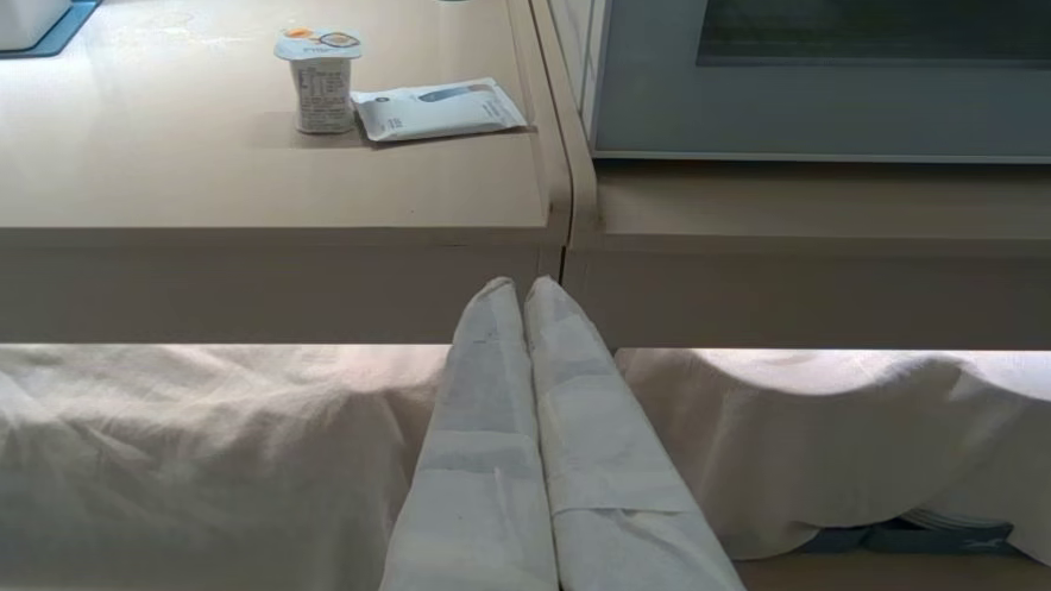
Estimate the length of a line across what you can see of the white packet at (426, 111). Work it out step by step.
True span ≈ 12.2 cm
Edges: (361, 119), (512, 102)
Apparent span = √((512 - 361)² + (119 - 102)²) = 152 px
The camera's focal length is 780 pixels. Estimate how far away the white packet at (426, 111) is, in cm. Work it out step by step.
Depth = focal length · true span / apparent span = 780 · 12.2 / 152 = 62.6 cm
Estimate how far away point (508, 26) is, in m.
0.770
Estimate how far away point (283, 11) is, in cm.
81.0
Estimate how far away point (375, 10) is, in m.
0.809
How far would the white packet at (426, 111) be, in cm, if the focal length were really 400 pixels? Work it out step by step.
Depth = focal length · true span / apparent span = 400 · 12.2 / 152 = 32.1 cm
